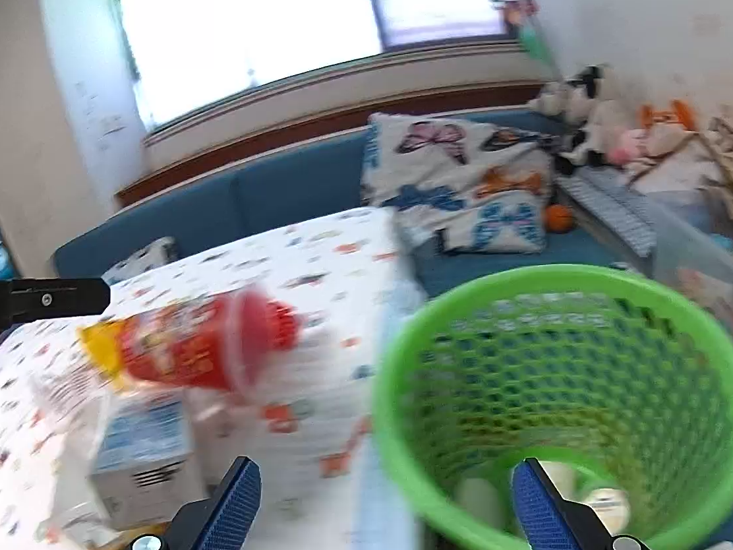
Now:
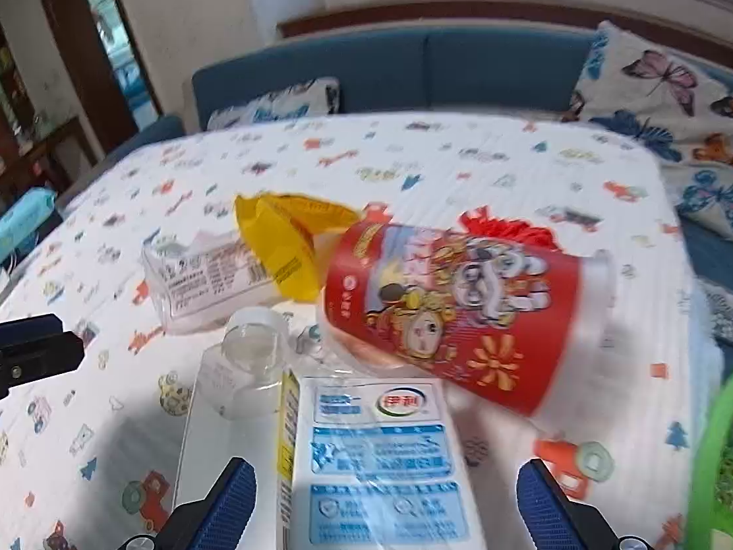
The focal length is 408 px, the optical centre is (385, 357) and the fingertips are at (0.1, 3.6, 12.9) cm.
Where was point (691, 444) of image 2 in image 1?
[376, 372]
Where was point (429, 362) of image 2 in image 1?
[171, 374]
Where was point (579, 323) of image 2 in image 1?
[228, 317]
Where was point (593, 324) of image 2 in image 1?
[236, 315]
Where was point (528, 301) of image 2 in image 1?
[203, 318]
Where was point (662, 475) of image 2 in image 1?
[351, 398]
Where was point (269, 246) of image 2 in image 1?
[104, 356]
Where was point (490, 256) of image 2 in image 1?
[187, 304]
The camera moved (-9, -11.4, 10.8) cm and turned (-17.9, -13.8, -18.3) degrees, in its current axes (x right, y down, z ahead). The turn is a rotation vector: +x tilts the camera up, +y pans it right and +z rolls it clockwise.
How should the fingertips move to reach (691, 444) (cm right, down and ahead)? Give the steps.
In image 1: (376, 372)
Lens distortion: too large to triangulate
Depth ~ 16.6 cm
Right of the camera ~ 16.1 cm
Down from the camera ~ 4.6 cm
Offset = (right, down, depth) - fingertips = (16.1, 4.6, 16.6) - (0.1, 3.6, 12.9) = (16.0, 1.0, 3.7) cm
Would the fingertips close on that exact spot? no
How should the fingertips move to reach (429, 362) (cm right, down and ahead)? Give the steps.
In image 1: (171, 374)
Lens distortion: significant, but it mostly cancels in the depth
Without the rotation = (171, 374) rotated by (17.9, 13.8, 18.3) degrees = (300, 198)
Disparity in y = 198 - 362 = -164 px
Pixels from centre = 198 - 357 = -159 px
Depth = (focal length * move down - pixels from centre * move ahead) / disparity = (408 * (-11.4) - (-159) * 10.8) / (-164) = (-4651.2 - (-1717.2)) / (-164) = -2934 / (-164) = 17.9 cm
Right of the camera = (x - centre x) * depth / focal length = (429 - 385) * 17.9 / 408 = 1.9 cm
Down from the camera = (y - centre y) * depth / focal length = (362 - 357) * 17.9 / 408 = 0.2 cm
Offset = (right, down, depth) - fingertips = (1.9, 0.2, 17.9) - (0.1, 3.6, 12.9) = (1.8, -3.4, 5.0) cm
Would the fingertips close on that exact spot? no
